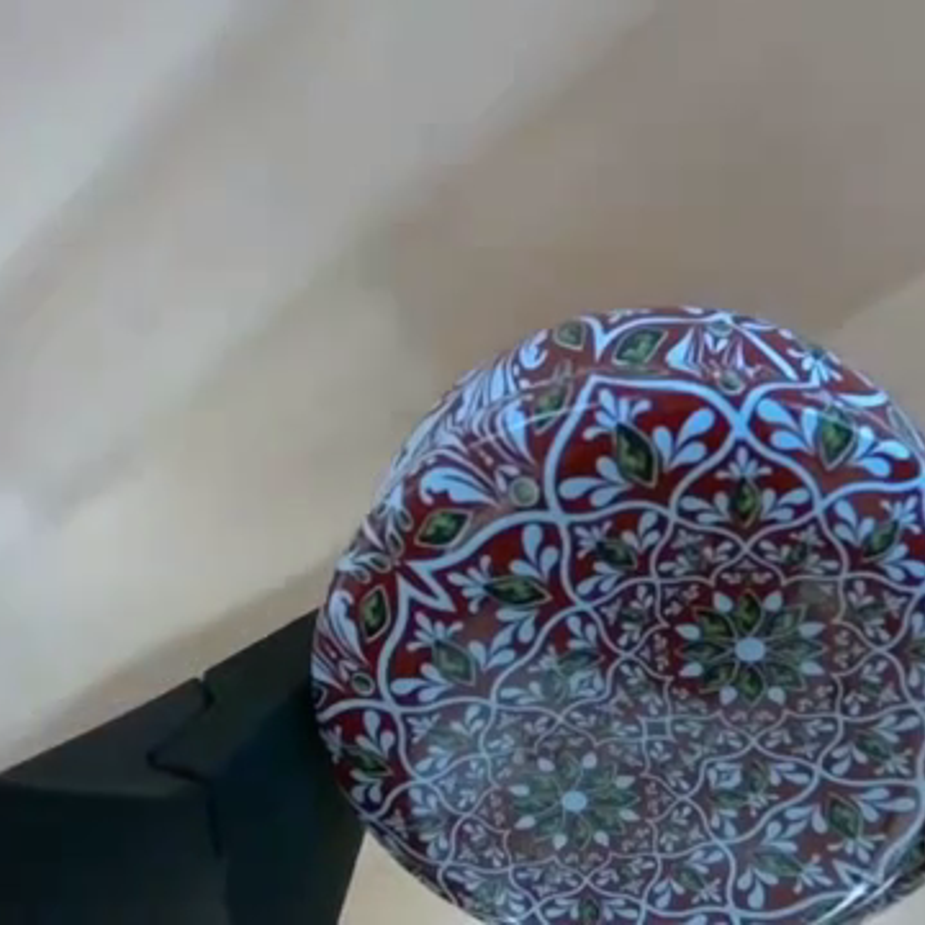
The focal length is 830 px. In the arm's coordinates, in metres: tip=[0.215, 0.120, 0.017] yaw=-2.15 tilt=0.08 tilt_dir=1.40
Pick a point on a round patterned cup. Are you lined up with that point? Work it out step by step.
Round patterned cup: at (677, 653)
Going straight down, the gripper lands at: (639, 615)
Offset right in the image ≈ 0.003 m
Offset up in the image ≈ 0.017 m, ignoring height (the point only appears below the landing spot because of the viewpoint)
Image right, in the arm's axes = (cos(yaw), sin(yaw)) = (cos(-2.15), sin(-2.15)) = (-0.547, -0.837)
Image up, in the arm's axes = (-sin(yaw), cos(yaw)) = (0.837, -0.547)
Move = offset right * image right + offset up * image up = 0.003 * (-0.547, -0.837) + 0.017 * (0.837, -0.547) = (0.013, -0.012) m
New position = tip + move = (0.215, 0.120) + (0.013, -0.012) = (0.228, 0.108) m
Distance to move = sqrt(0.013^2 + (-0.012)^2) = 0.018 m
Lined up (within 0.02 m)? 0.018 < 0.02, so yes
